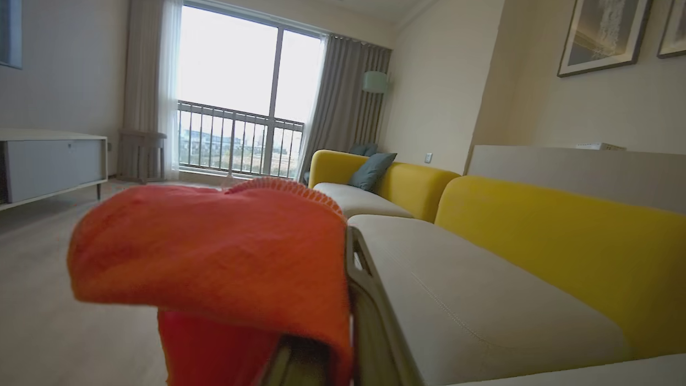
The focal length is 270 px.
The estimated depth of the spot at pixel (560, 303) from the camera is 0.74 meters.
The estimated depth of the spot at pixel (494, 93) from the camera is 1.93 meters.
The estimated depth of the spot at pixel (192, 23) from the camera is 3.34 meters.
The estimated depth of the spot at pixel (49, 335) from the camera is 0.79 meters.
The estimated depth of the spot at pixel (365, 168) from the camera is 2.58 meters.
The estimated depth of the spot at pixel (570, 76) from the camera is 1.65 meters.
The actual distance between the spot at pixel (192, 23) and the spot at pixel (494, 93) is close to 3.60 meters.
